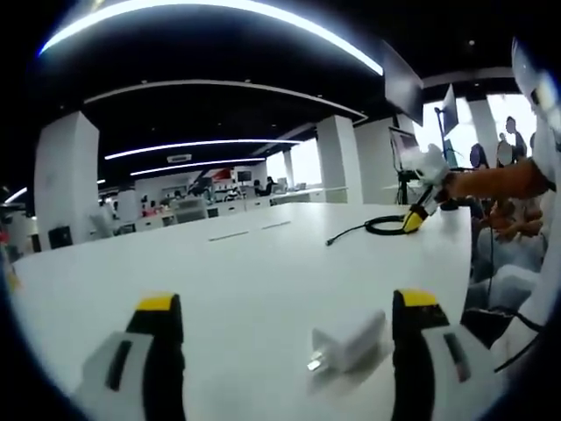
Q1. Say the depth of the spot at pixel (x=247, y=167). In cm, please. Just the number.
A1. 609.5

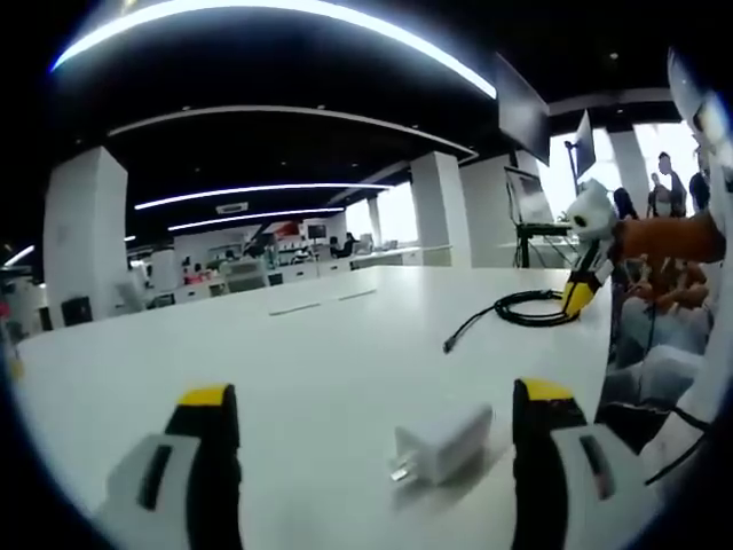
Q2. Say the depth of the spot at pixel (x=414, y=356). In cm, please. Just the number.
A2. 25.8

